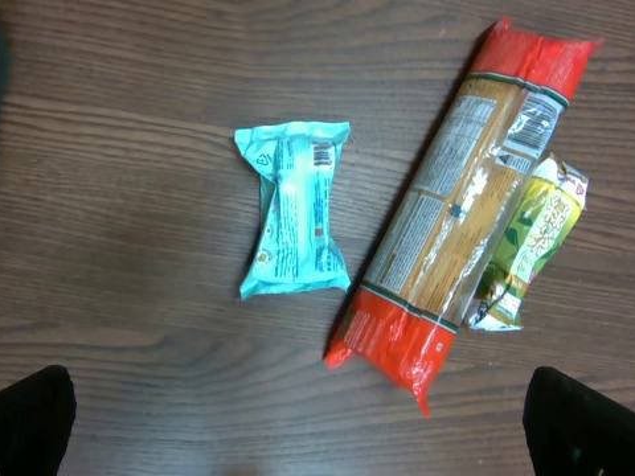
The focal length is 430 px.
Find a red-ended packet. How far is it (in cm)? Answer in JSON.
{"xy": [398, 328], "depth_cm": 29.7}
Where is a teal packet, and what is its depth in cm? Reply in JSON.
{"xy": [293, 151], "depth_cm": 30.2}
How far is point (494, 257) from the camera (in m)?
0.312
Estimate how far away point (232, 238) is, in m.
0.330
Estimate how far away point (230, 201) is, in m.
0.330
